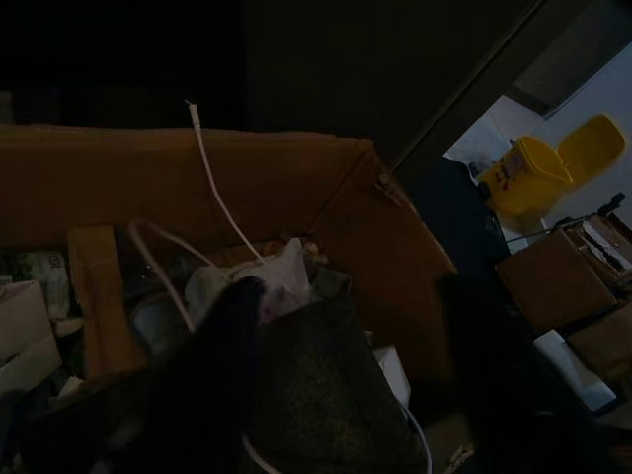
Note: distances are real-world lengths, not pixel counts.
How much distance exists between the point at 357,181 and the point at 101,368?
332 millimetres

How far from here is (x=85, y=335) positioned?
306 millimetres

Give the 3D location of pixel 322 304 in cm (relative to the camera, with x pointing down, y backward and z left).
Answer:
(5.1, -30.0, -0.1)

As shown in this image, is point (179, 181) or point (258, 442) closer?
point (258, 442)

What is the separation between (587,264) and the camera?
1.211 meters

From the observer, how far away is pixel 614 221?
4.278 ft

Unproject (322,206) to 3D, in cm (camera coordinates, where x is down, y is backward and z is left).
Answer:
(-3.9, -53.6, -0.2)

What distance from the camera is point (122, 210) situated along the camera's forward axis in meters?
0.357

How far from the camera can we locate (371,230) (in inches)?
19.63

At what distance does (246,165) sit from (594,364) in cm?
125.9

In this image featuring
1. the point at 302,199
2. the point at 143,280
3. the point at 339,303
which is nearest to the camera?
the point at 339,303

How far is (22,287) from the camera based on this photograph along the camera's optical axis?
0.942 feet

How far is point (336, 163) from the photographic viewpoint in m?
0.468

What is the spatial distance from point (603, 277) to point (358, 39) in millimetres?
1118

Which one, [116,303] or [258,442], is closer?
[258,442]

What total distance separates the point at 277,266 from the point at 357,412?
0.167 metres

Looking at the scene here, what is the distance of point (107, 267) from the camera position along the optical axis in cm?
34.0

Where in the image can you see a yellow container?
[537,168]
